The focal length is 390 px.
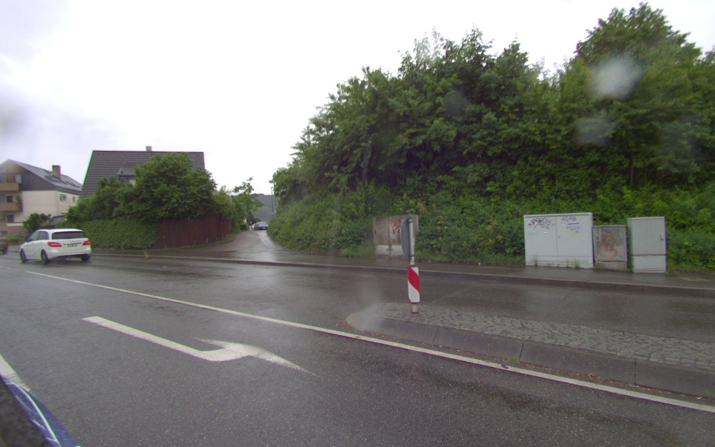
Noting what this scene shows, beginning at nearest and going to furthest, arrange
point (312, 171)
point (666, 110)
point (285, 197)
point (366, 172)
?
point (666, 110), point (366, 172), point (312, 171), point (285, 197)

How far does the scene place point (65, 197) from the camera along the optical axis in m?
59.2

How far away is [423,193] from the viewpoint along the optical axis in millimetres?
16634

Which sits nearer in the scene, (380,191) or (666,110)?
(666,110)

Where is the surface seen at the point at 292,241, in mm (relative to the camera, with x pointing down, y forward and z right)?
(873, 19743, -3297)

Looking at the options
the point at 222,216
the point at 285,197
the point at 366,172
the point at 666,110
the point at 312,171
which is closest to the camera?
the point at 666,110

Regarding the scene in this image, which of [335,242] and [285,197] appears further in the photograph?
[285,197]

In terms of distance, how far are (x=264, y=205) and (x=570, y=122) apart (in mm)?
38794

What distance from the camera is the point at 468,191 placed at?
15.8m

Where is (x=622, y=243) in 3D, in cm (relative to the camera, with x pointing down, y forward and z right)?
(52, 1076, 719)

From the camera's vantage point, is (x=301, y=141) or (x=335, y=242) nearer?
(x=335, y=242)

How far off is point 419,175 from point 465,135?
9.67 feet

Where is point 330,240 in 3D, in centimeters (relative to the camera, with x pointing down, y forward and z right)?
(70, 1707, -118)

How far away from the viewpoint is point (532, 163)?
49.5 feet

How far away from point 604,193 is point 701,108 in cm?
379

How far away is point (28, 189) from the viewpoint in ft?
179

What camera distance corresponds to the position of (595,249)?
1116cm

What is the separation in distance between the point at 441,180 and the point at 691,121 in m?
8.29

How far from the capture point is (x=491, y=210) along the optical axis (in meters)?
14.2

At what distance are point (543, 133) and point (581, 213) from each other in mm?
3439

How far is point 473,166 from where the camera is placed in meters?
15.4

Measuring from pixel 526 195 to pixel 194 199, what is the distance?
56.5ft

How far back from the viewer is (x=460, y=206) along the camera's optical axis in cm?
1566
